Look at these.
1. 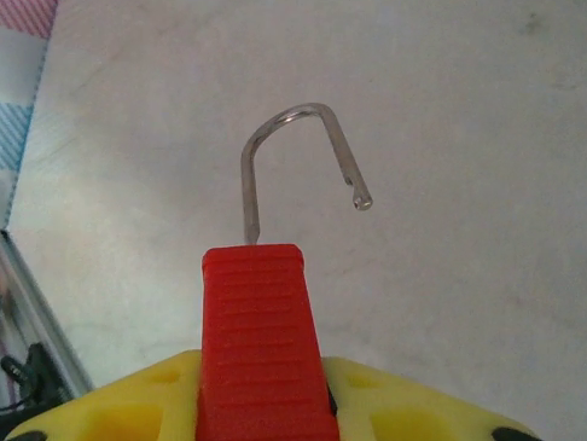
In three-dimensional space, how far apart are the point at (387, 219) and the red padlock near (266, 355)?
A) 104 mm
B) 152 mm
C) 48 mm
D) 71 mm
B)
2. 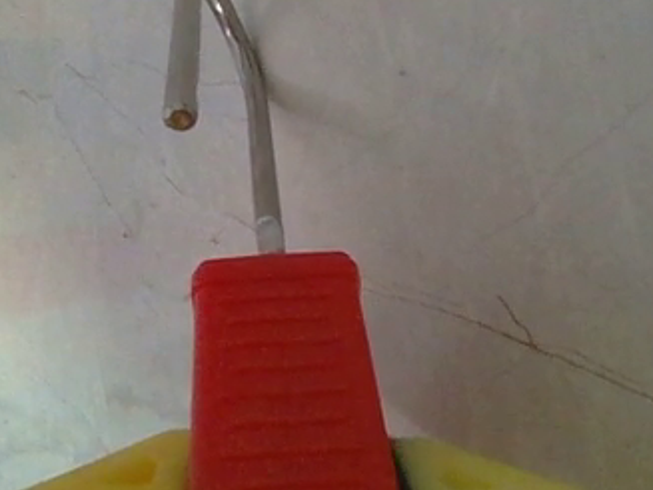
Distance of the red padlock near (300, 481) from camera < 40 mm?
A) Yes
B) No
B)
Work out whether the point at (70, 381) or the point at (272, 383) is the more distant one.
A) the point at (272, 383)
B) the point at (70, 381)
B)
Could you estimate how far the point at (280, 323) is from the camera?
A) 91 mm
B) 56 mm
A)
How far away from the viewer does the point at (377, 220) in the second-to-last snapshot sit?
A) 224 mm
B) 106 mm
A)
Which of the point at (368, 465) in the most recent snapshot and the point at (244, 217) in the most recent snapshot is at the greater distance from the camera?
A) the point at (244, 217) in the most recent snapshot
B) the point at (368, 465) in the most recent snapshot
A)
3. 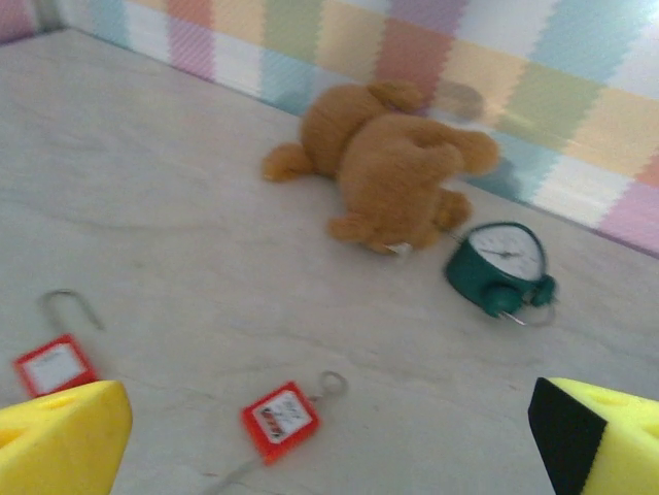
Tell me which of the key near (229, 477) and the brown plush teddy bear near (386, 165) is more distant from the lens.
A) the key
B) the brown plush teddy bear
B)
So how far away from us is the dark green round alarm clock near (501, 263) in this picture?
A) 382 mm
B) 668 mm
A)
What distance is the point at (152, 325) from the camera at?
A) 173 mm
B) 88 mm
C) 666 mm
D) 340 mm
D)
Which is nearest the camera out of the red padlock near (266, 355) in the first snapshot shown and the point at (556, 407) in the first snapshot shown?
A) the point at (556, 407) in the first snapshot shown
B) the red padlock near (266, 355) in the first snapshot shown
B)
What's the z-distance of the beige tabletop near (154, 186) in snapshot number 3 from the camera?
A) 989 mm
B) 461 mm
B)
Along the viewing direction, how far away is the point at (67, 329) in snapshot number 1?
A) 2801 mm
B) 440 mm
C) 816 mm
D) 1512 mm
B)
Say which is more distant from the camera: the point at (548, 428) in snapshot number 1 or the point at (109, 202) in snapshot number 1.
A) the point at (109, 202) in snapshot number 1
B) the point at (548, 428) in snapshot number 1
A)
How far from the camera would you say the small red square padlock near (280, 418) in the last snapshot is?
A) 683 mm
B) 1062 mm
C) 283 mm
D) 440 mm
C)
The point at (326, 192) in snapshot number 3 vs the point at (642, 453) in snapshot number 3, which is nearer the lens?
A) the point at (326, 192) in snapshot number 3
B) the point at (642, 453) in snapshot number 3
B)
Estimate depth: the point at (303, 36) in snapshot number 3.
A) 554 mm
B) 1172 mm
A)
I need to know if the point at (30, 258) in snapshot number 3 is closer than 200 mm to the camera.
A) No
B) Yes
A)
